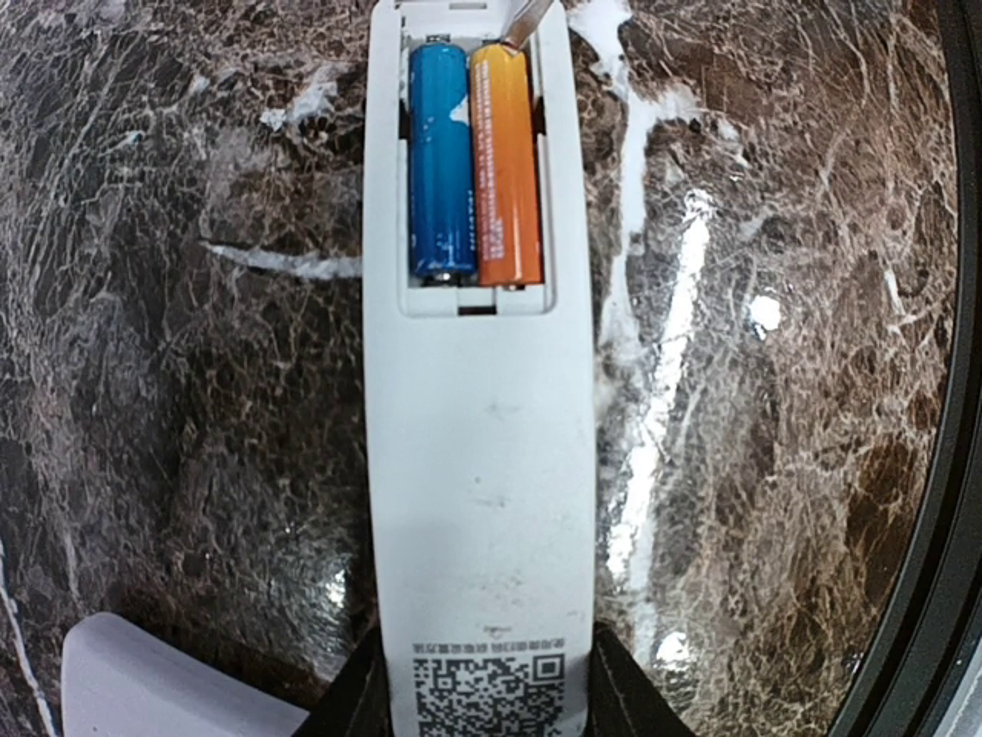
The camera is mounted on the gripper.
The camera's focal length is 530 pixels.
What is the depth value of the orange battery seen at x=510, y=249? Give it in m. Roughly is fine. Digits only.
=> 0.08
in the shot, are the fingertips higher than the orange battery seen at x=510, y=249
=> no
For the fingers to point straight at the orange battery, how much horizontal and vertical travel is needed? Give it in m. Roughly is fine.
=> 0.00 to the right, 0.07 up
